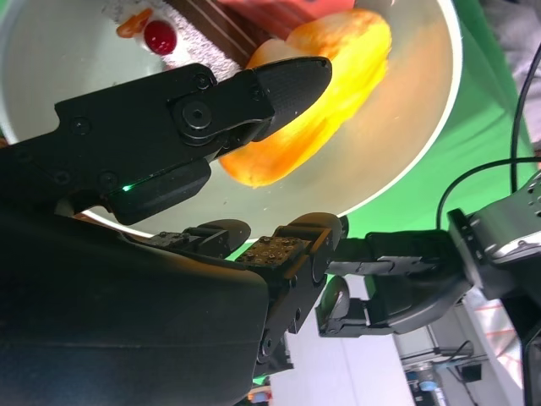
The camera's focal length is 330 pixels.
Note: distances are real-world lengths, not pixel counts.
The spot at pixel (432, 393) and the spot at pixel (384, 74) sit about 237 centimetres from each other.
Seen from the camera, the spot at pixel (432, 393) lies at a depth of 199 centimetres.
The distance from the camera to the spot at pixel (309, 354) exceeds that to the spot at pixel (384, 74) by 225 centimetres.
